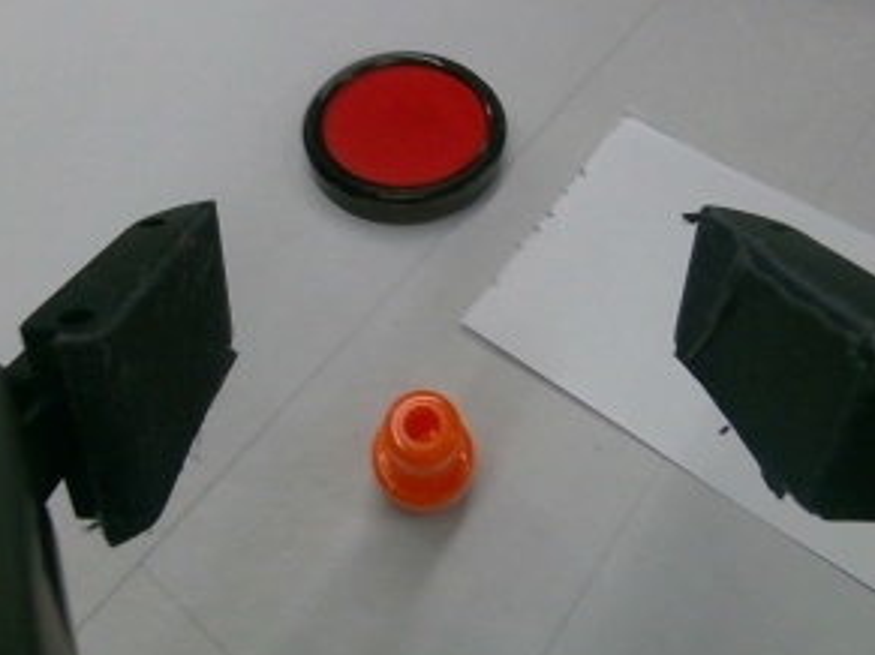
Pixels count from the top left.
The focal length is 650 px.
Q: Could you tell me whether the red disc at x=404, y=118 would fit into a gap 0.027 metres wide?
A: no
